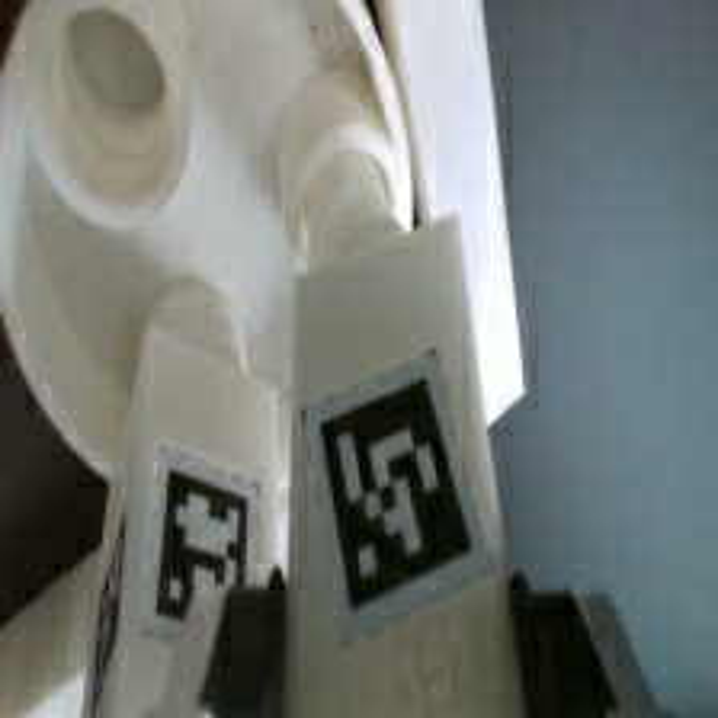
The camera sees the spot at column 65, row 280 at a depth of 14cm.
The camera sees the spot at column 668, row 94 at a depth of 18cm.
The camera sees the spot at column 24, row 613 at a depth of 18cm.
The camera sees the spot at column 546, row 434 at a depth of 23cm.
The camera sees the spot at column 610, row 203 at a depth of 19cm.
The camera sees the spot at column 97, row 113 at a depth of 13cm.
